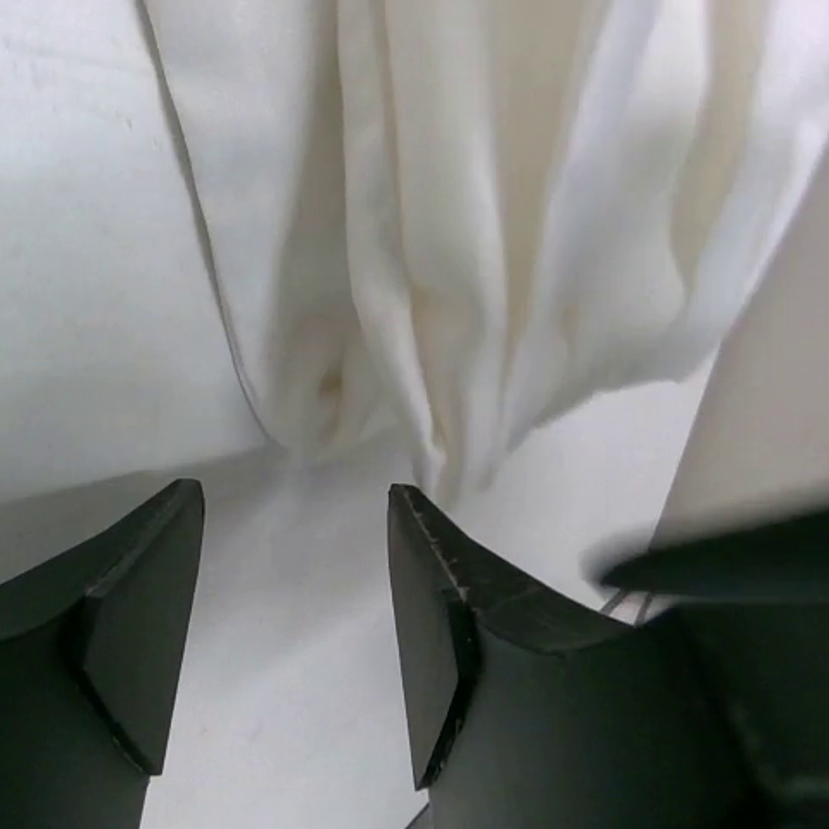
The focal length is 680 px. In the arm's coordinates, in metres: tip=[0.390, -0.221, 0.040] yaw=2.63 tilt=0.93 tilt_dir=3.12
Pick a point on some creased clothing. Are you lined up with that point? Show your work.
Creased clothing: at (468, 258)
Spot straight below the gripper: (215, 458)
Offset right in the picture ≈ 0.031 m
Offset up in the picture ≈ 0.049 m
Picture right, in the arm's axes = (cos(yaw), sin(yaw)) = (cos(2.63), sin(2.63)) = (-0.872, 0.490)
Picture up, in the arm's axes = (-sin(yaw), cos(yaw)) = (-0.490, -0.872)
Move = offset right · picture right + offset up · picture up = 0.031 · (-0.872, 0.490) + 0.049 · (-0.490, -0.872) = (-0.051, -0.028) m
New position = tip + move = (0.390, -0.221) + (-0.051, -0.028) = (0.339, -0.249) m
Distance to move = √((-0.051)² + (-0.028)²) = 0.058 m
Lined up (within 0.02 m)? 0.058 ≥ 0.02, so no
